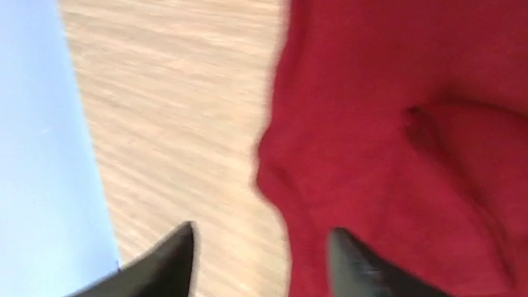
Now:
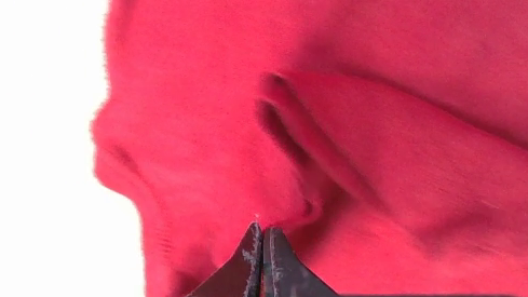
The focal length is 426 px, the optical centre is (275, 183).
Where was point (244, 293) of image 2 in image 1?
on the gripper
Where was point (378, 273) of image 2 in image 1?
out of view
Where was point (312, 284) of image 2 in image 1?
on the gripper
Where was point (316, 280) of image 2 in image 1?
on the gripper
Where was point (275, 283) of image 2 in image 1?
on the gripper
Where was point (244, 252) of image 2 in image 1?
on the gripper
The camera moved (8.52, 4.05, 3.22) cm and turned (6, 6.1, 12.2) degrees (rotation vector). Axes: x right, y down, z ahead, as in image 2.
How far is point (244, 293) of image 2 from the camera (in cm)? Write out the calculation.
Same point in image 1: it moves with the camera, so can't triangulate
Depth ~ 8.6 cm
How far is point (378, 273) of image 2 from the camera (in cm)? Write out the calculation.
Same point in image 1: out of view, so can't triangulate
Depth ~ 18.2 cm
